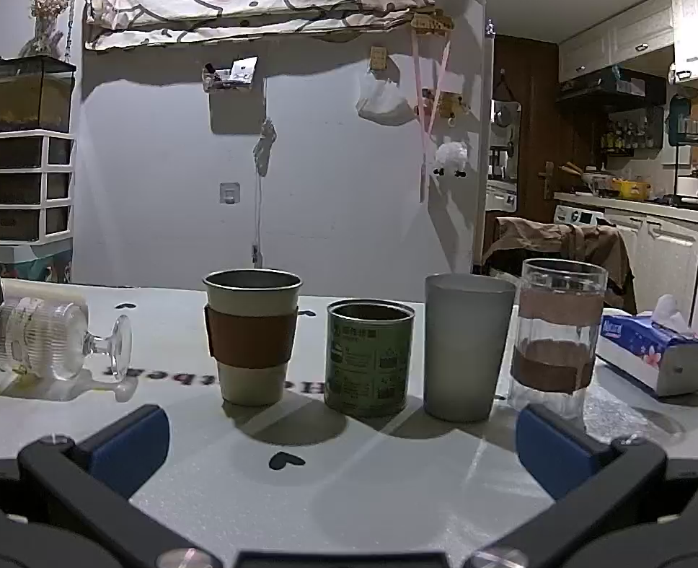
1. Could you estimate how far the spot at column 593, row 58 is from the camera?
~2.824 m
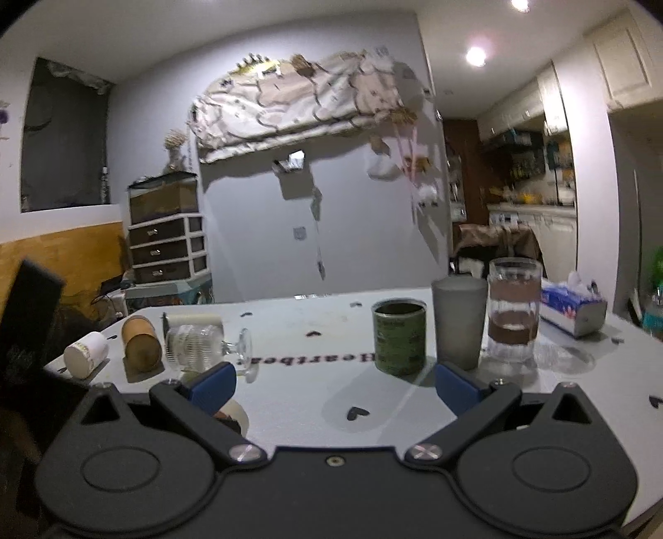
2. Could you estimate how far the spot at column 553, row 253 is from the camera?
~1.880 m
